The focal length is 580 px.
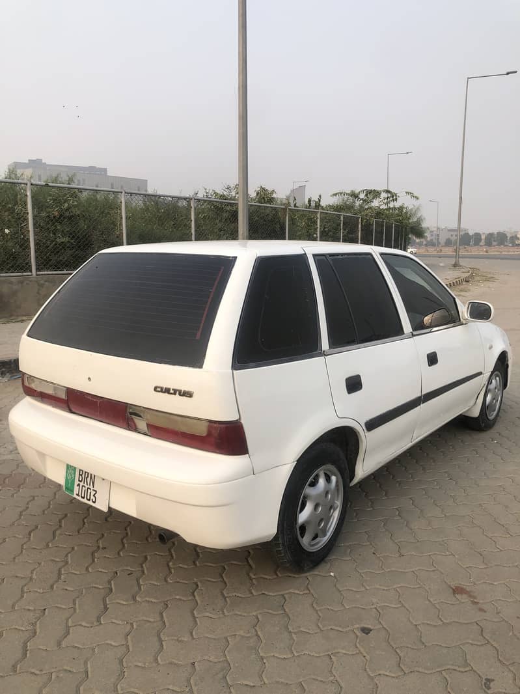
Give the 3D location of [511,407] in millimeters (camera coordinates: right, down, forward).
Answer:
(2572, 615, 5949)

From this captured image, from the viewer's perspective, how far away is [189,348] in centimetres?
252

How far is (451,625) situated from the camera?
256 centimetres

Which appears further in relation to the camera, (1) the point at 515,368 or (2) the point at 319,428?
(1) the point at 515,368

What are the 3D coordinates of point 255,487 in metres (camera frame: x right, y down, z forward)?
(-0.02, 0.60, 2.49)

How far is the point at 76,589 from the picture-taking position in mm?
2803

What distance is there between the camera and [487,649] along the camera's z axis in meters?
2.42

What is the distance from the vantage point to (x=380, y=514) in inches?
142

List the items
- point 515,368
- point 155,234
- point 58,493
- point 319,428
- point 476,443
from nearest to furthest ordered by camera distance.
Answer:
point 319,428 → point 58,493 → point 476,443 → point 515,368 → point 155,234

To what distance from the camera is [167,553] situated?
3.14 meters

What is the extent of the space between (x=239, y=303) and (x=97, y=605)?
5.03ft

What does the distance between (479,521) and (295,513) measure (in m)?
1.41

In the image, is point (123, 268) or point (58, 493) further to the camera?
point (58, 493)

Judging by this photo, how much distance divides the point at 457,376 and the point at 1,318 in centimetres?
860

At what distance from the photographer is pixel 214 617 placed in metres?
2.62

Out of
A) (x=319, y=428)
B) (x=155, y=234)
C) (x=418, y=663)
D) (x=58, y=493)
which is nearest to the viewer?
(x=418, y=663)

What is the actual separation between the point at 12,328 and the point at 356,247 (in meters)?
7.64

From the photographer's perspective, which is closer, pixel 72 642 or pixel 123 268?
pixel 72 642

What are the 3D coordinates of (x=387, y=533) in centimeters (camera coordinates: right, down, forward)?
(74, 108, 337)

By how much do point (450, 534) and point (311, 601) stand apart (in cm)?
107

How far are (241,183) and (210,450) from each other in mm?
8789

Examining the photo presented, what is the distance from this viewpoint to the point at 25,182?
10062 millimetres

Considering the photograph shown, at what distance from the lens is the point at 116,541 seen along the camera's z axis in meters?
3.24
